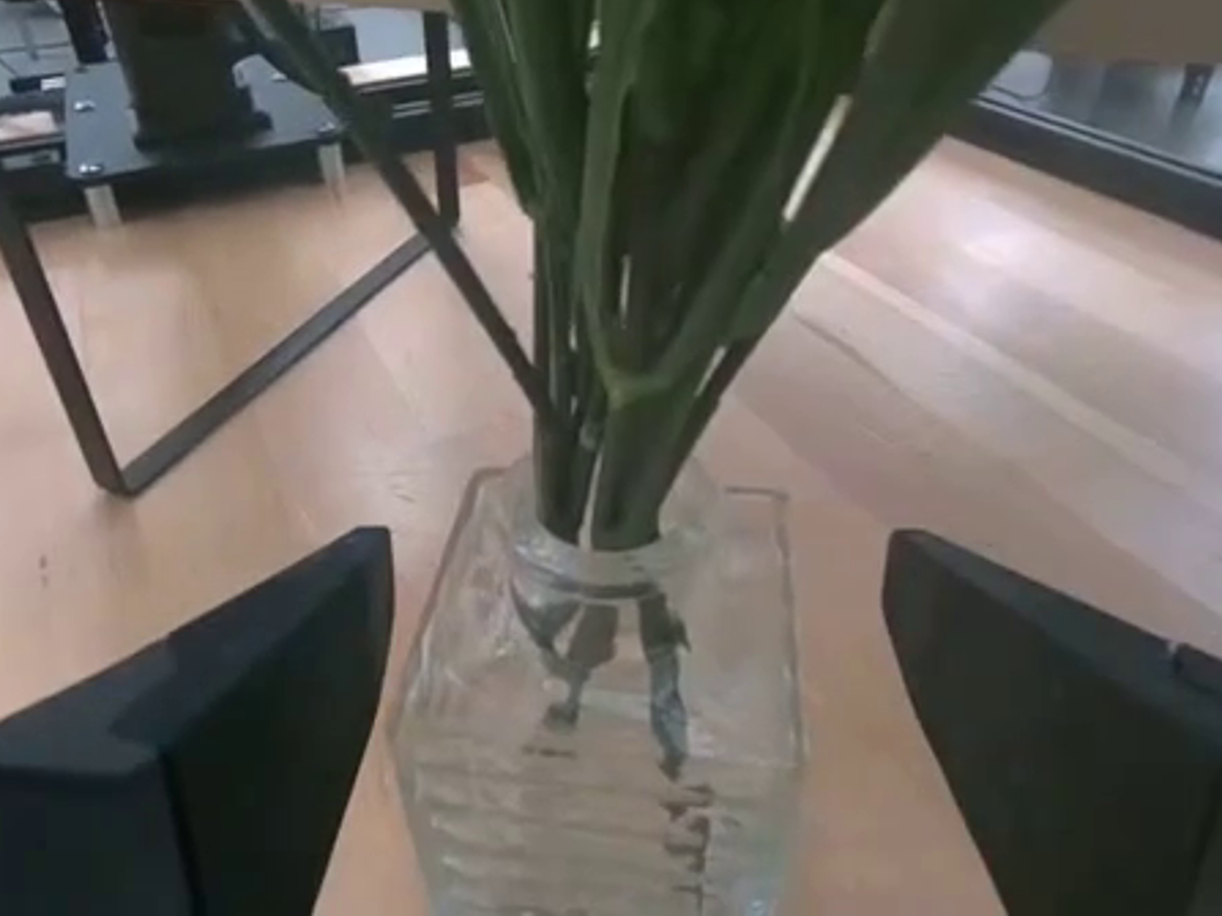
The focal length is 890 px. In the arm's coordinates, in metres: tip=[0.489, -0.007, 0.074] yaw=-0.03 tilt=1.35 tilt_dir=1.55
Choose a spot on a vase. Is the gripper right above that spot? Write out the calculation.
Vase: pixel (600, 742)
Spot straight below the gripper: (654, 574)
Offset right in the image ≈ -0.008 m
Offset up in the image ≈ -0.010 m
Image right, in the arm's axes = (cos(yaw), sin(yaw)) = (cos(-0.03), sin(-0.03)) = (1.000, -0.030)
Image up, in the arm's axes = (-sin(yaw), cos(yaw)) = (0.030, 1.000)
Move = offset right · image right + offset up · image up = -0.008 · (1.000, -0.030) + (-0.010) · (0.030, 1.000) = (-0.008, -0.010) m
New position = tip + move = (0.489, -0.007) + (-0.008, -0.010) = (0.481, -0.017) m
Distance to move = √((-0.008)² + (-0.010)²) = 0.013 m
Lined up (within 0.02 m)? 0.013 < 0.02, so yes
